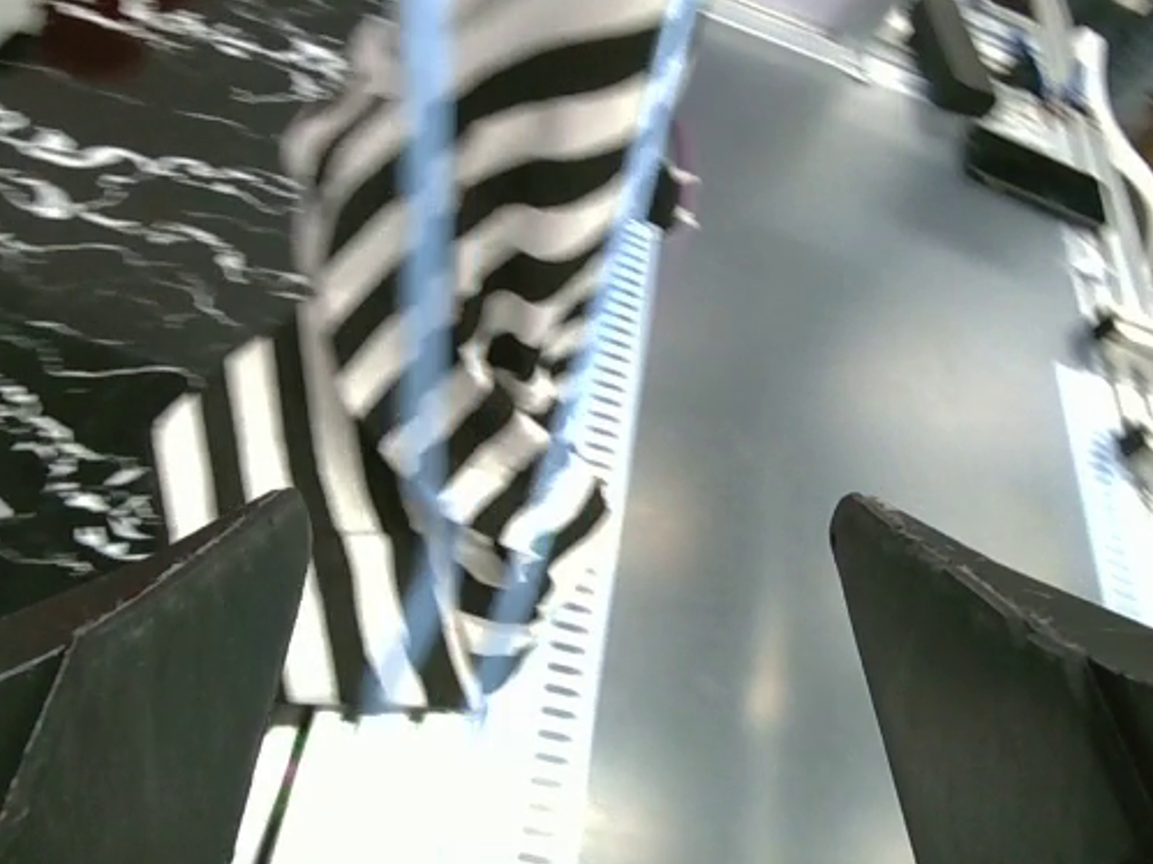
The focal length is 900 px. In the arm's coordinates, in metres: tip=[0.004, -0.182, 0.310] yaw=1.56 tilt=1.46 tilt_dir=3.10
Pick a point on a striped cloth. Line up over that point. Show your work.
Striped cloth: at (299, 412)
Spot straight below the gripper: (365, 796)
Gap right in the image ≈ -0.062 m
Gap up in the image ≈ 0.183 m
Image right, in the arm's axes = (cos(yaw), sin(yaw)) = (cos(1.56), sin(1.56)) = (0.011, 1.000)
Image up, in the arm's axes = (-sin(yaw), cos(yaw)) = (-1.000, 0.011)
Move = gap right * image right + gap up * image up = -0.062 * (0.011, 1.000) + 0.183 * (-1.000, 0.011) = (-0.184, -0.060) m
Target = tip + move = (0.004, -0.182) + (-0.184, -0.060) = (-0.180, -0.242) m
Length of the move = sqrt((-0.184)^2 + (-0.060)^2) = 0.194 m
Lined up before the move (within 0.02 m)? 0.194 >= 0.02, so no
